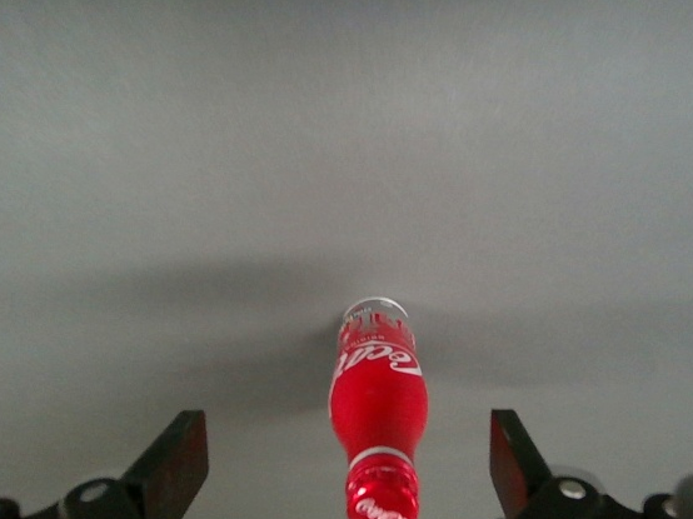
[request] distance from camera to the point at x=546, y=114?
[reply] Looks like 309 mm.
[request] Give the depth of the point at x=279, y=140 relative to the camera.
[reply] 317 mm from the camera.
[request] Determine whether the point at x=367, y=342 is positioned at a distance of less than 600 mm from the camera. (Y/N)
[reply] Y
[request] Which object, the point at x=265, y=450 or the point at x=288, y=56, has more distance to the camera?
[reply] The point at x=265, y=450 is deeper.
[request] Which has more distance from the camera: the point at x=554, y=503 or the point at x=521, y=164?
[reply] The more distant is the point at x=521, y=164.
[request] Now find how far the point at x=367, y=342 is from the point at x=279, y=140.
[reply] Around 147 mm.
